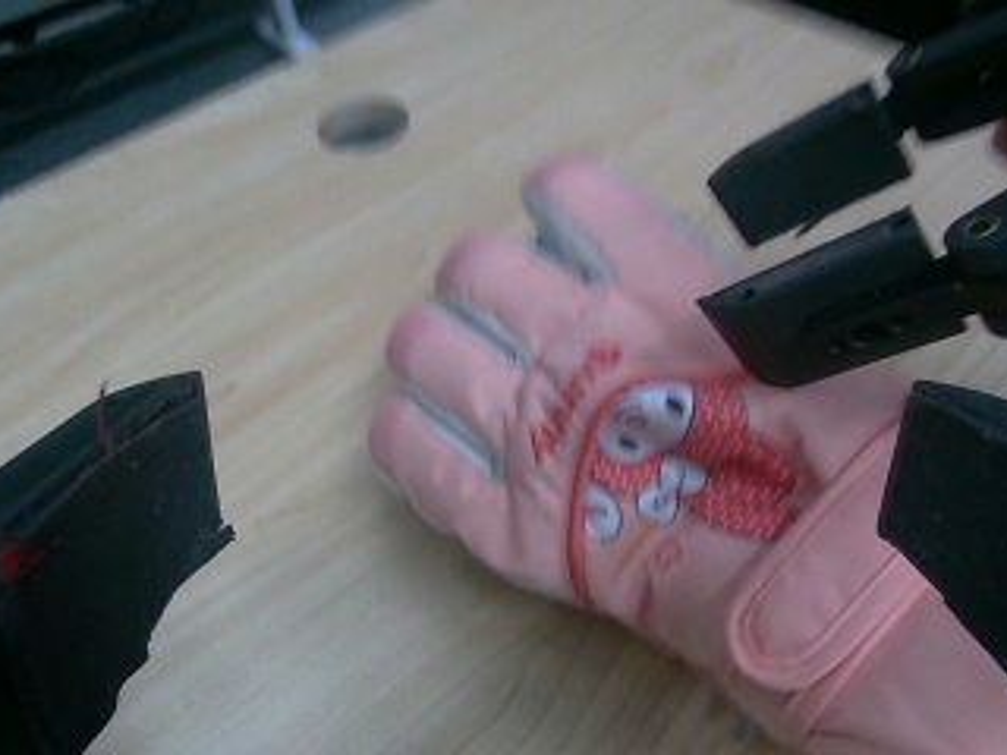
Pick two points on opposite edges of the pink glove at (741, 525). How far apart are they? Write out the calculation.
Physical size ≈ 7.4 cm
Opposite edges: (659, 639), (852, 375)
Size in the image = √((852 − 659)² + (639 − 375)²) = 327 px
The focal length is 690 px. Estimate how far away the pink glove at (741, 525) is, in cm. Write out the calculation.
Depth = focal length × physical size / size in the image = 690 × 7.4 / 327 = 15.6 cm
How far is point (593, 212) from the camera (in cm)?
18.3
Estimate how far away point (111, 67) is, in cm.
155.7
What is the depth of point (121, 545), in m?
0.070
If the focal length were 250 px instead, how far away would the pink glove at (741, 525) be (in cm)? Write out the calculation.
Depth = focal length × physical size / size in the image = 250 × 7.4 / 327 = 5.7 cm
